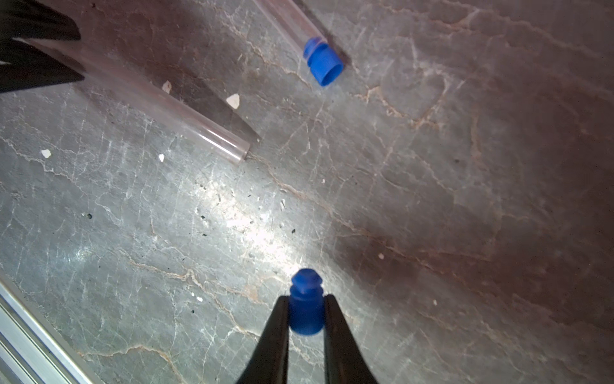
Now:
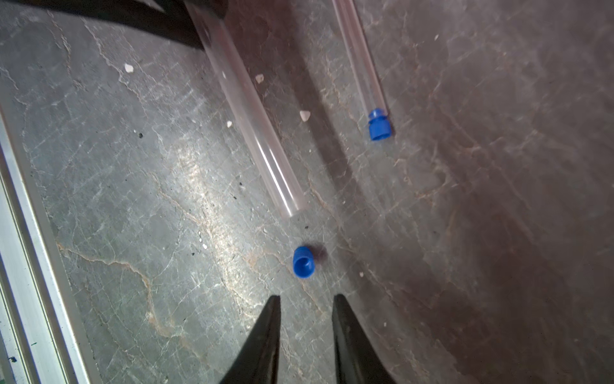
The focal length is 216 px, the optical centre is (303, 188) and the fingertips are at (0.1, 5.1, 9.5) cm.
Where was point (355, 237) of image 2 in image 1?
[355, 215]
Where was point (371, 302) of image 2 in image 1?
[408, 283]
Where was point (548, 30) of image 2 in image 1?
out of view
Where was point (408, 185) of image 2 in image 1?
[396, 118]
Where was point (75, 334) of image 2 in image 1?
out of view
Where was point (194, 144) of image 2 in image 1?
[140, 198]
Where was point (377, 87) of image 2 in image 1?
[299, 12]
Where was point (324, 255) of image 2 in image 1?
[327, 253]
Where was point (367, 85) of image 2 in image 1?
[287, 18]
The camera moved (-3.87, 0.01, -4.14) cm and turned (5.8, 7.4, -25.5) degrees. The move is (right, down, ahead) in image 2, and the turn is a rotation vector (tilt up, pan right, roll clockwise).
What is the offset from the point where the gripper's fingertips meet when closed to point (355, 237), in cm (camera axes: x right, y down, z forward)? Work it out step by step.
Match in image 1: (355, 215)
Lens distortion: small
Without the rotation = (355, 215) rotated by (-5.8, -7.4, 25.5) degrees = (306, 250)
Parallax in x = 306 - 355 = -49 px
Pixels from centre = 306 - 303 = 3 px
Depth = (focal length * move right - pixels from centre * move ahead) / parallax = (216 * (-3.87) - 3 * (-4.14)) / (-49) = (-835.92 - (-12.42)) / (-49) = -823.5 / (-49) = 16.8 cm
Right of the camera ~ 4.1 cm
Down from the camera ~ 3.5 cm
Offset = (right, down, depth) - fingertips = (4.1, 3.5, 16.8) - (0.1, 5.1, 9.5) = (4.0, -1.6, 7.3) cm
Is that point where the fingertips would close? no
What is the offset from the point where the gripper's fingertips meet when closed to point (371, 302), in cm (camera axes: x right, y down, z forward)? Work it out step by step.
Match in image 1: (408, 283)
Lens distortion: small
Without the rotation = (408, 283) rotated by (-5.8, -7.4, 25.5) degrees = (326, 337)
Parallax in x = 326 - 371 = -45 px
Pixels from centre = 326 - 303 = 23 px
Depth = (focal length * move right - pixels from centre * move ahead) / parallax = (216 * (-3.87) - 23 * (-4.14)) / (-45) = (-835.92 - (-95.22)) / (-45) = -740.7 / (-45) = 16.5 cm
Right of the camera ~ 5.2 cm
Down from the camera ~ 8.1 cm
Offset = (right, down, depth) - fingertips = (5.2, 8.1, 16.5) - (0.1, 5.1, 9.5) = (5.1, 3.0, 7.0) cm
Is that point where the fingertips would close? no
